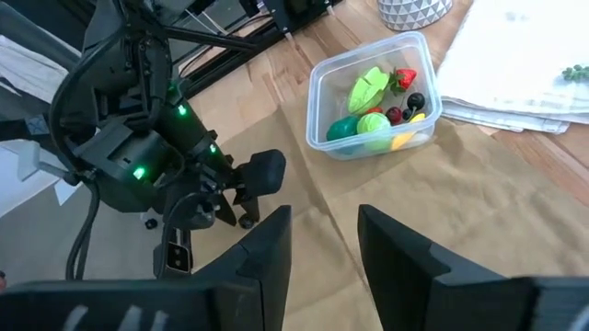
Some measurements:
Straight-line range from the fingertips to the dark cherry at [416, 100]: 356 mm.
